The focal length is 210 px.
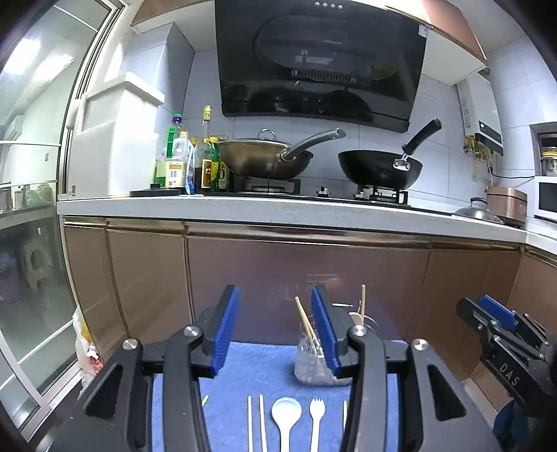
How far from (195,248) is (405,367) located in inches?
16.58

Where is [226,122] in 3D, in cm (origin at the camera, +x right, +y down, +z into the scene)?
(-23.2, -52.1, 88.0)

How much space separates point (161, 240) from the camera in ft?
1.38

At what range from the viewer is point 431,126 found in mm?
346

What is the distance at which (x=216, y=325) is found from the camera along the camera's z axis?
81 millimetres

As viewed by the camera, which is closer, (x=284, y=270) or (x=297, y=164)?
(x=284, y=270)

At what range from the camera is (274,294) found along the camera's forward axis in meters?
0.43

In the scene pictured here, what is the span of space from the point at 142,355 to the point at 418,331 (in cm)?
62.9

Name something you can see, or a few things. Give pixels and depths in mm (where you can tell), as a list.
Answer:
- glass door (31,278)
- white countertop (278,208): 388 mm
- white fork (316,417)
- white spoon (286,417): 249 mm

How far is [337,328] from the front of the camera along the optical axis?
0.08 metres

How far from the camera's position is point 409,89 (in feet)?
2.05

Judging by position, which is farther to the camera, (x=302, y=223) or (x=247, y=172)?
(x=247, y=172)

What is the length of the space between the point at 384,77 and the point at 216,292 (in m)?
0.85

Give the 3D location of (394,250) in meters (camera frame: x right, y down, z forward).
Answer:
(0.251, 0.036, 0.402)

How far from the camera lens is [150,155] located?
557 mm

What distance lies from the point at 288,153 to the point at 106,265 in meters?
0.58

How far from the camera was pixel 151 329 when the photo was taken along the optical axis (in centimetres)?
47.7

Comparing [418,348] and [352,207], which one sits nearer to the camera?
[418,348]
